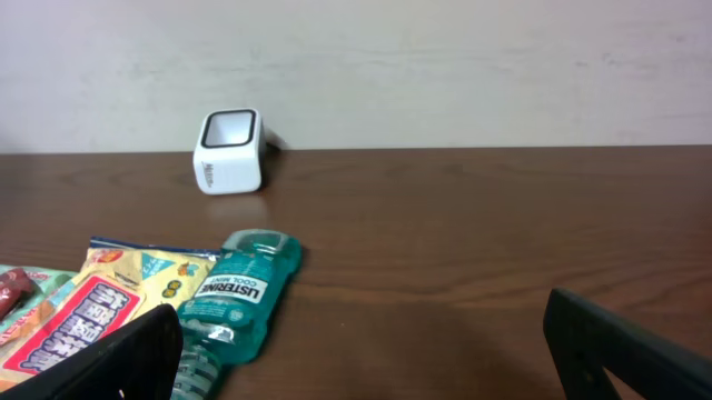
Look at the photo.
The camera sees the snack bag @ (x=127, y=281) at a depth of three hundred millimetres.
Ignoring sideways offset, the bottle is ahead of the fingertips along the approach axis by one hundred thirty millimetres.
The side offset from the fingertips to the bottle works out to ninety-four millimetres left.
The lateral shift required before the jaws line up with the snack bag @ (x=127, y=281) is one hundred ninety millimetres left.
